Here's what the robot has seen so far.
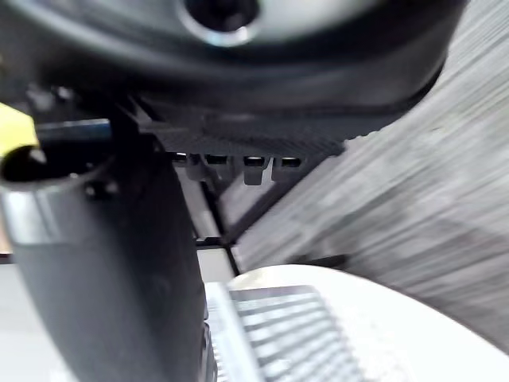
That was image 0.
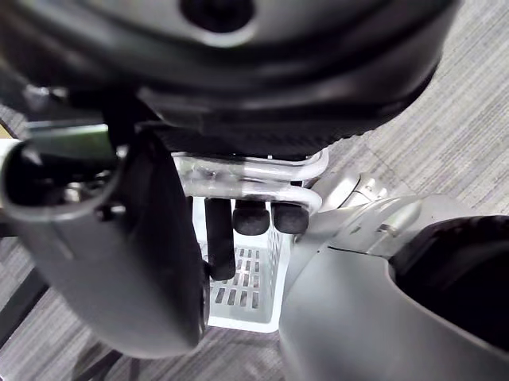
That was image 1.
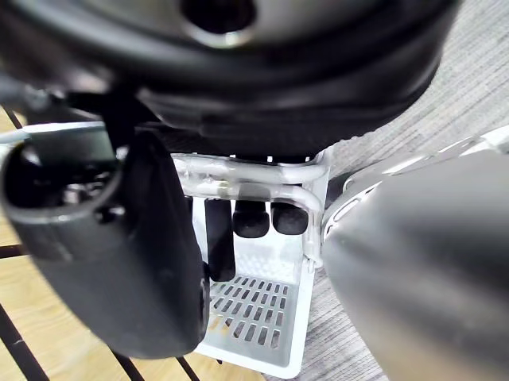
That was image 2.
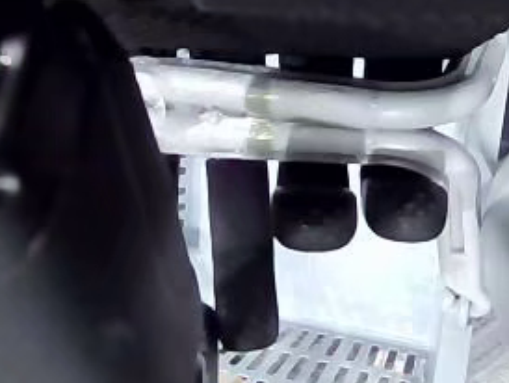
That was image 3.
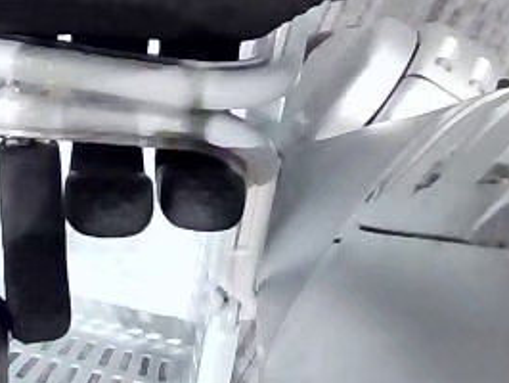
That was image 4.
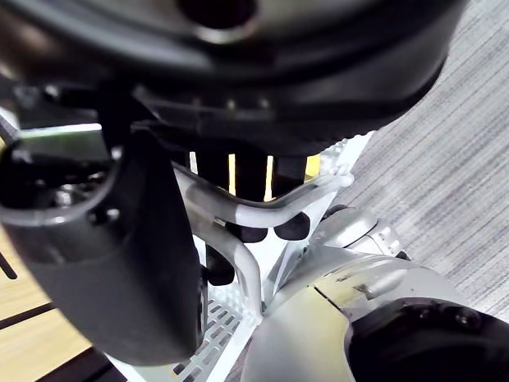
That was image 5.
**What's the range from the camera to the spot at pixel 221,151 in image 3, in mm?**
92

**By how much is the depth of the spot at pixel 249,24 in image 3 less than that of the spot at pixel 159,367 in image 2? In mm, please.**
247

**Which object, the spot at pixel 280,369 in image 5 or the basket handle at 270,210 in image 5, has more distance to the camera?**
spot at pixel 280,369 in image 5

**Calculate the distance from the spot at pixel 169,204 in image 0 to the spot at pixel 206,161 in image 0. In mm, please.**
36

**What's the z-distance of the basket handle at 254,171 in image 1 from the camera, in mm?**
93

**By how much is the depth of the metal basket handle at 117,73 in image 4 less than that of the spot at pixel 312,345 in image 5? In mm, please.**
50

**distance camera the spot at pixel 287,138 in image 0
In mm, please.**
68

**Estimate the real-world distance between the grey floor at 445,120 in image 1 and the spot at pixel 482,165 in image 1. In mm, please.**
140

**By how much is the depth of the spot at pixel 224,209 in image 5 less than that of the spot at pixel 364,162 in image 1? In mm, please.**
529

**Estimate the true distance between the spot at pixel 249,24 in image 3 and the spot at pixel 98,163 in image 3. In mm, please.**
22

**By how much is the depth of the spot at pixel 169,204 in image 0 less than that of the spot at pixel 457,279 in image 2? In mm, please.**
39

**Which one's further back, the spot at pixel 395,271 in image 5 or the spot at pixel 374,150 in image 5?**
spot at pixel 374,150 in image 5

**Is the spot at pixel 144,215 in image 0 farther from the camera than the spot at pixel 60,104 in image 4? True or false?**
False.

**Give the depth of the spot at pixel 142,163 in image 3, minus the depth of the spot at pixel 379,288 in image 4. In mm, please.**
-73

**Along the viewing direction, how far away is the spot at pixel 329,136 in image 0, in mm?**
68

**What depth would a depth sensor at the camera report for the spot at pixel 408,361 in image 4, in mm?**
116

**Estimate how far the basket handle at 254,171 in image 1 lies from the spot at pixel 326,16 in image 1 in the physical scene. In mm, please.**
58

